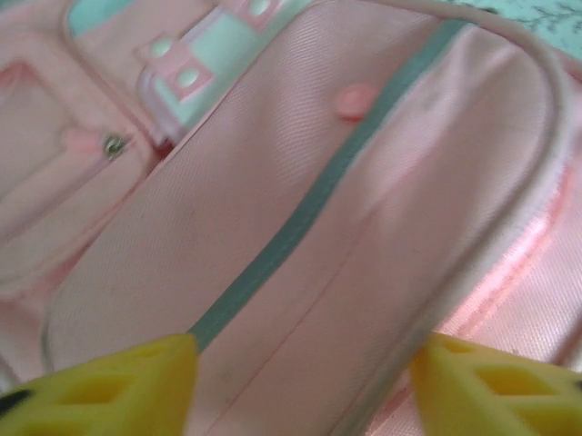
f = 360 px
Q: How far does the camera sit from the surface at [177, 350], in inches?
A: It's roughly 3 inches from the lens.
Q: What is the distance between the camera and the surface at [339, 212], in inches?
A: 5 inches, roughly.
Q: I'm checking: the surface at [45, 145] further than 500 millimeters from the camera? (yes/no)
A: No.
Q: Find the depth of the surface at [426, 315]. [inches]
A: 3 inches or so.
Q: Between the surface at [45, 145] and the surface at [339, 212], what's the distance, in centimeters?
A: Estimated: 19 centimeters.
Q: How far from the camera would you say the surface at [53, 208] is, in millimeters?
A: Approximately 197 millimeters.
